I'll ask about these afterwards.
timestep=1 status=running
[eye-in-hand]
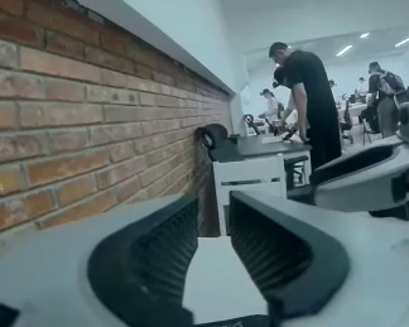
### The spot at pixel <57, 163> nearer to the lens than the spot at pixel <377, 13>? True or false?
true

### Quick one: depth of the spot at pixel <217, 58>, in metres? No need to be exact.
about 1.5 metres

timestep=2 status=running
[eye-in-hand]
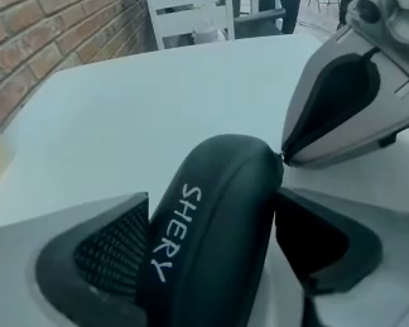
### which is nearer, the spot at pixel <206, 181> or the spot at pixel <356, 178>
the spot at pixel <206, 181>

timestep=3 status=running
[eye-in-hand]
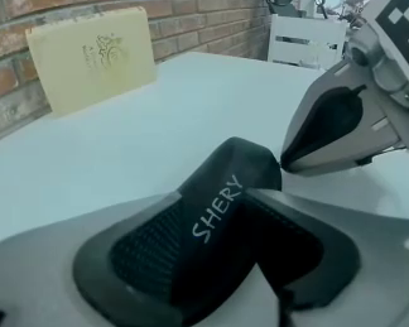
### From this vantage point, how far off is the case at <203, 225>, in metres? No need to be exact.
about 0.1 metres

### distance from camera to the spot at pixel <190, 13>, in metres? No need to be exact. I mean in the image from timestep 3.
about 0.5 metres

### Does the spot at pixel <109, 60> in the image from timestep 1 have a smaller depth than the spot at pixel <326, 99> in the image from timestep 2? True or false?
false

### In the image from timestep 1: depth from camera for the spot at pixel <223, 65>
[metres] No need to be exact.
about 1.8 metres

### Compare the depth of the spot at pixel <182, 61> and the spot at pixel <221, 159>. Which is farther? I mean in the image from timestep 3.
the spot at pixel <182, 61>

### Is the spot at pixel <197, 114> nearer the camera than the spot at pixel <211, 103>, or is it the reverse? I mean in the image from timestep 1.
the spot at pixel <197, 114>

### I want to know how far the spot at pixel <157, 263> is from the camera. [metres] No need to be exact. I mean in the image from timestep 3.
about 0.1 metres

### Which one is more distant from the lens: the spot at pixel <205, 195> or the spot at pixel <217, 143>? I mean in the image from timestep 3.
the spot at pixel <217, 143>

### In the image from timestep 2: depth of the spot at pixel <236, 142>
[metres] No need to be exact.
about 0.1 metres

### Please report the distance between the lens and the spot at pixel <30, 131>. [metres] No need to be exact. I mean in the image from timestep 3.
about 0.3 metres

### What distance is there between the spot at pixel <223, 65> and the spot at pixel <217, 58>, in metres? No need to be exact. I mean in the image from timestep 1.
about 0.3 metres

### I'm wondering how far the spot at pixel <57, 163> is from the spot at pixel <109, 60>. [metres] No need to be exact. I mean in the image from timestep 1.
about 0.3 metres

